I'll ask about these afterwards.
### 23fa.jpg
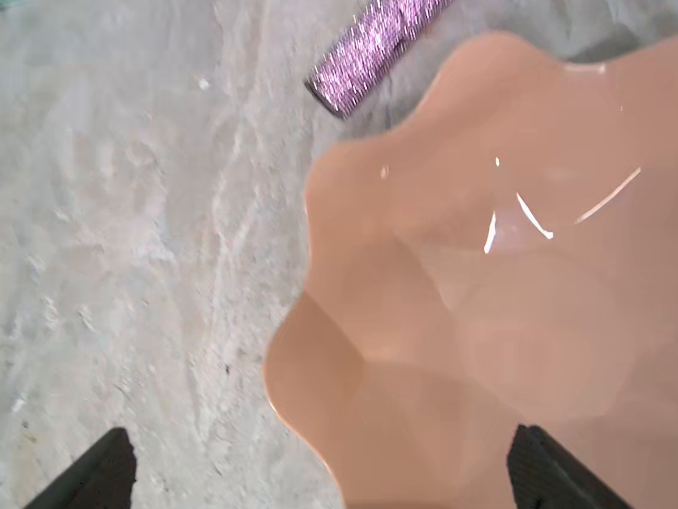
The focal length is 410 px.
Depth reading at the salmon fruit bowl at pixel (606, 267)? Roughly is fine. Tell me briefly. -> Roughly 0.22 metres from the viewpoint.
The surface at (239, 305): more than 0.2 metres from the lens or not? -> yes
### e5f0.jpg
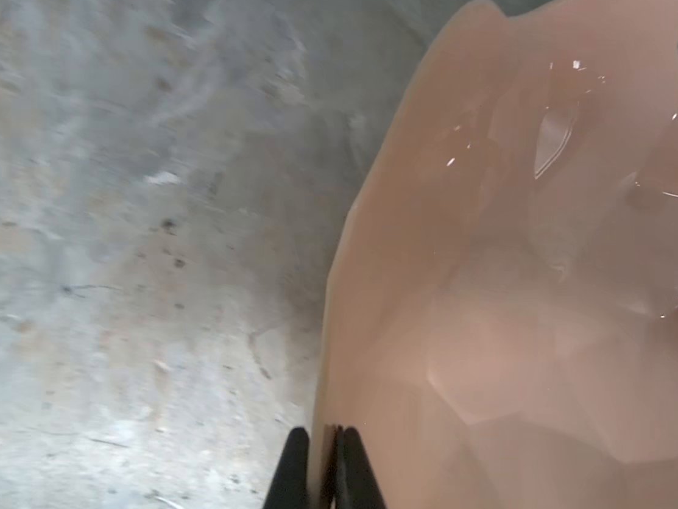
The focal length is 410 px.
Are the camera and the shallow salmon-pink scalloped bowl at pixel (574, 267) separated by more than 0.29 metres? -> no
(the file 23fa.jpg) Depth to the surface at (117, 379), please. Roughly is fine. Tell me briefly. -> 0.29 metres or so.
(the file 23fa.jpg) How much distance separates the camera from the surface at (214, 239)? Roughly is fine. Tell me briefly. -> Around 0.29 metres.
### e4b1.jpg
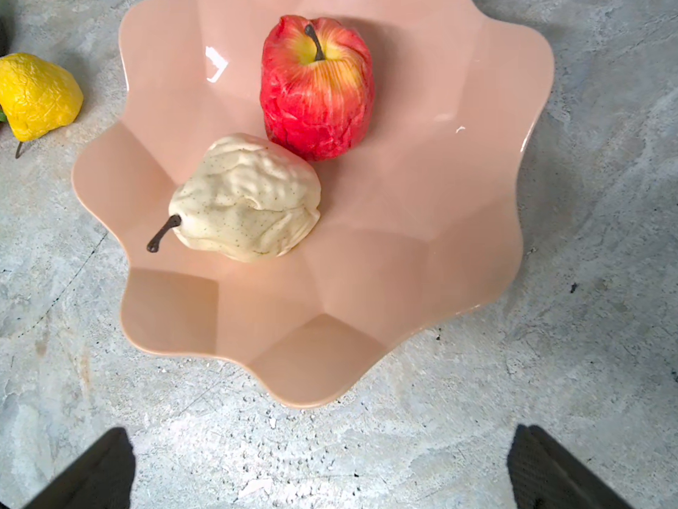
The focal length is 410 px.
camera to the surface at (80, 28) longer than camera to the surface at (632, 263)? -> yes
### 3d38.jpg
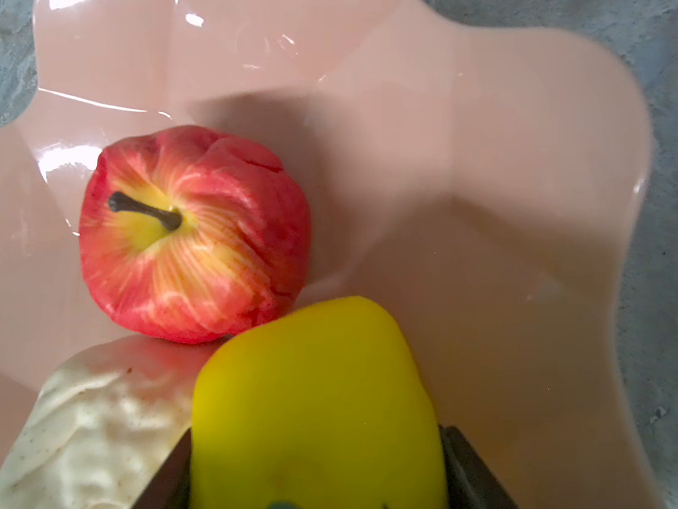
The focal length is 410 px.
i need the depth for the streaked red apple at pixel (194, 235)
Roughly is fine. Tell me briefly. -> Close to 0.10 metres.
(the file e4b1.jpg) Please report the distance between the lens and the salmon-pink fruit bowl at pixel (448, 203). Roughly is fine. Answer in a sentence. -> I'd estimate 0.22 metres.
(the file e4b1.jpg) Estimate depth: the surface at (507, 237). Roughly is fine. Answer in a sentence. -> It's about 0.18 metres away.
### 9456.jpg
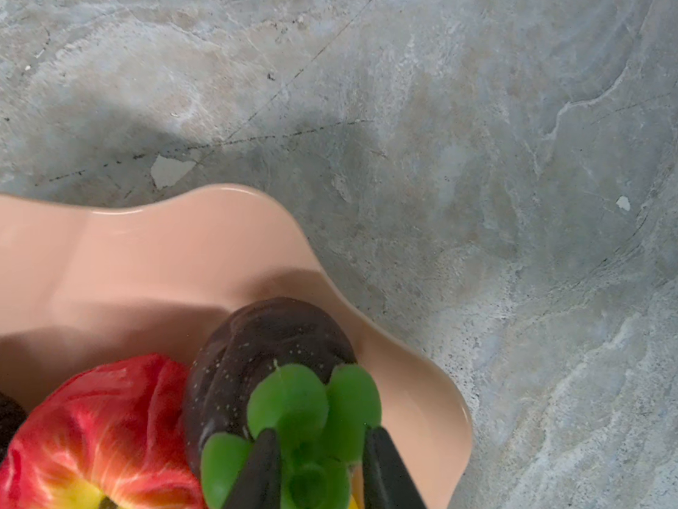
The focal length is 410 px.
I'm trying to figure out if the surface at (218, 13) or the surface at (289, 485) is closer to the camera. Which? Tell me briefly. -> the surface at (289, 485)
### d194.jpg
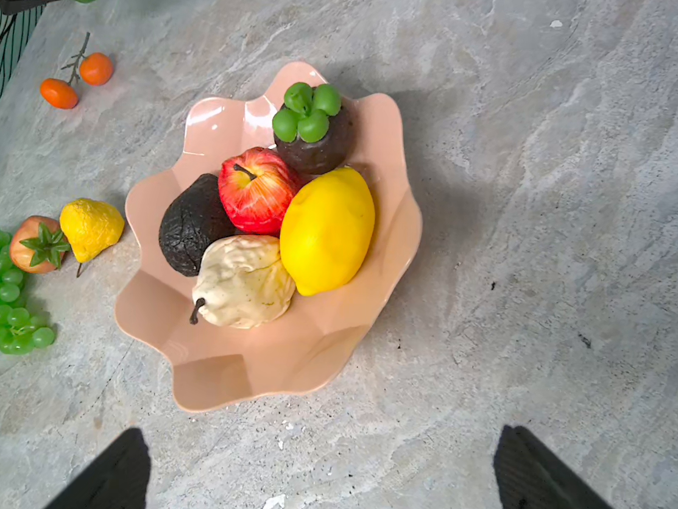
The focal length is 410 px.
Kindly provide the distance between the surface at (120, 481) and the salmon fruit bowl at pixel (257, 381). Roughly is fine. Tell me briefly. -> Just about 0.20 metres.
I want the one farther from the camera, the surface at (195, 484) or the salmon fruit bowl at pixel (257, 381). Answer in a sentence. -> The farther one is the surface at (195, 484).
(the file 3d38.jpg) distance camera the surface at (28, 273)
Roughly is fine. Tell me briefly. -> Roughly 0.17 metres from the viewpoint.
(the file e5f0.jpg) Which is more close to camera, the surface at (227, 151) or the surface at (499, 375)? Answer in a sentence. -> The surface at (227, 151) is closest.
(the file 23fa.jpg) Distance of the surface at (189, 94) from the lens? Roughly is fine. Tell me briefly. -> Roughly 0.33 metres.
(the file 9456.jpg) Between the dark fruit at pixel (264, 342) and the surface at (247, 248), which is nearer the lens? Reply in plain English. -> The dark fruit at pixel (264, 342), by the look of it.
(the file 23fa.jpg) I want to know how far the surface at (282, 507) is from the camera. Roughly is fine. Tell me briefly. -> Somewhere near 0.25 metres.
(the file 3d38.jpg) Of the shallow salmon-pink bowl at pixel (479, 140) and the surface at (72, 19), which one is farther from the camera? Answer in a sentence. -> The surface at (72, 19) is more distant.
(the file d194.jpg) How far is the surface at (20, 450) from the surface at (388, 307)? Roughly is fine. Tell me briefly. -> Just about 0.37 metres.
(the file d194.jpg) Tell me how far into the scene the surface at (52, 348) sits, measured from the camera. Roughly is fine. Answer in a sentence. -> The camera is 0.42 metres from the surface at (52, 348).
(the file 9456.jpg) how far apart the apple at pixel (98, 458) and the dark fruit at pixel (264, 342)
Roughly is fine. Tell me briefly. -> Straight line: 0.06 metres.
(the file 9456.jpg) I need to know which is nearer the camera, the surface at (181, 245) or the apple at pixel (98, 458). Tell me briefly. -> Should be the apple at pixel (98, 458).
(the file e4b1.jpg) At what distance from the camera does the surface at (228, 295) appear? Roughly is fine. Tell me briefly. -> Depth: 0.24 metres.
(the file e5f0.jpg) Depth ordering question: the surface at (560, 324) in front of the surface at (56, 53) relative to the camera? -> no
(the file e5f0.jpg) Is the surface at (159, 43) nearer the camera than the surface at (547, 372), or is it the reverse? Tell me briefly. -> Looks like the surface at (159, 43).
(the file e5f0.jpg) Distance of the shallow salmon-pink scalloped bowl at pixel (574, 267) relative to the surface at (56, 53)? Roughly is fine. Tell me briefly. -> Straight line: 0.23 metres.
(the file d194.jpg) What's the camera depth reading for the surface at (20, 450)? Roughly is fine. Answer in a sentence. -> I'd say 0.39 metres.
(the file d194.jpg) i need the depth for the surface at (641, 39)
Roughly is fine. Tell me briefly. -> Maybe 0.30 metres.
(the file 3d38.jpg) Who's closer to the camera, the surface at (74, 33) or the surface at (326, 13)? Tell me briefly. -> The surface at (326, 13).
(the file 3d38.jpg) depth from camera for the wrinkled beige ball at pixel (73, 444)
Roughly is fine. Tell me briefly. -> 0.11 metres, roughly.
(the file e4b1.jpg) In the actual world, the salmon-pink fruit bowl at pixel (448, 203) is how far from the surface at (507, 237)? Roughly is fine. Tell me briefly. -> approx 0.04 metres
